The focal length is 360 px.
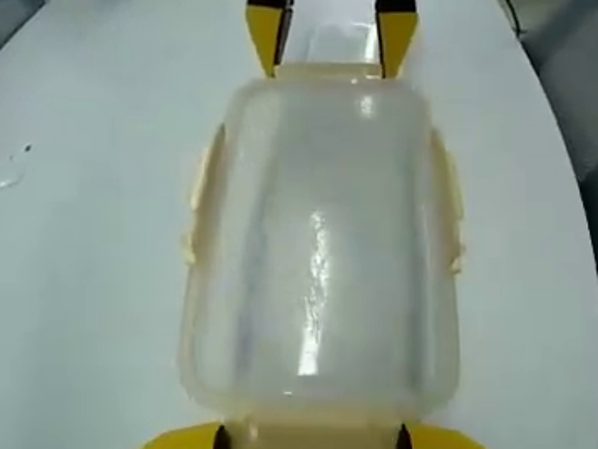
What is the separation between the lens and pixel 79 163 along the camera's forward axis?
1.047 feet

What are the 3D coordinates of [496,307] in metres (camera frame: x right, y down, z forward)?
(0.126, 0.051, 0.197)

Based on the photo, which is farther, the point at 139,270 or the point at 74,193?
the point at 74,193

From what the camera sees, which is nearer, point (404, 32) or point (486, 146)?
point (404, 32)

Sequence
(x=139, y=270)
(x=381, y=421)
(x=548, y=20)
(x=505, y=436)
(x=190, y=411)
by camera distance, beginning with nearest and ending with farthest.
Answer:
(x=381, y=421), (x=505, y=436), (x=190, y=411), (x=139, y=270), (x=548, y=20)

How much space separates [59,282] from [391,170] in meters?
0.28

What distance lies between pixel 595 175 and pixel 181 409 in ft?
1.27

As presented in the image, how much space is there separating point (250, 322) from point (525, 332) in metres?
0.17

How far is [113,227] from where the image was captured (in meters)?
0.27

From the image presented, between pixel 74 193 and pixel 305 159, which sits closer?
pixel 305 159

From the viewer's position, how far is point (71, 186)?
0.30 meters

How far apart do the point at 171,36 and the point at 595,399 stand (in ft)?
1.94

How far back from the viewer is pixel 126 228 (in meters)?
0.27

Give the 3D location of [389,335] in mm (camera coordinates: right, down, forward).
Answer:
(47, 58, 175)

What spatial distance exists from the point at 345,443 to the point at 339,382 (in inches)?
2.45

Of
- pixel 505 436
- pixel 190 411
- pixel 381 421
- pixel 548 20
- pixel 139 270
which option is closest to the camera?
pixel 381 421

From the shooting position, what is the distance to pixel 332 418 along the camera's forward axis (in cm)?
11.1

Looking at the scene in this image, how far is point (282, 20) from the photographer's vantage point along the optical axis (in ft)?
0.58

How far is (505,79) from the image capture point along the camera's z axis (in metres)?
0.30

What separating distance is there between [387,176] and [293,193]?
5.4cm

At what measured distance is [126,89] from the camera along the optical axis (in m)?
0.37

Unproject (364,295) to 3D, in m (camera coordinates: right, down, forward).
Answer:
(0.035, 0.038, 0.184)

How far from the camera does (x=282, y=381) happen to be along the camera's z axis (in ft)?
0.55
